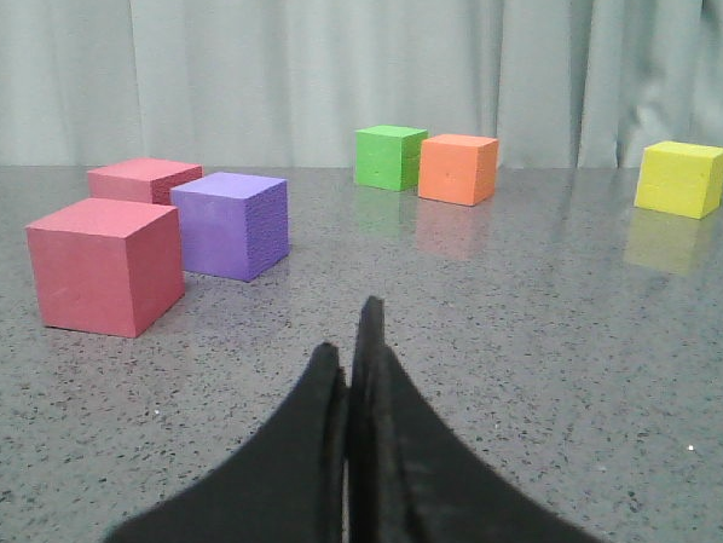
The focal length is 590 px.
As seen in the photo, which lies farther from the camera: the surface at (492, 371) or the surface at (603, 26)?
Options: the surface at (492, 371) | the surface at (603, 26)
the surface at (603, 26)
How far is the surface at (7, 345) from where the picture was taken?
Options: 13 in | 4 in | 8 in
13 in
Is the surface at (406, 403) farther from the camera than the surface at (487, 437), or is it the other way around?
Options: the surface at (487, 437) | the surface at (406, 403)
the surface at (487, 437)
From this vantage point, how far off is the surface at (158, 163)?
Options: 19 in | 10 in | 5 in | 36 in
19 in
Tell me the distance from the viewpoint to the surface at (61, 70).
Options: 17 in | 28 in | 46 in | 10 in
28 in
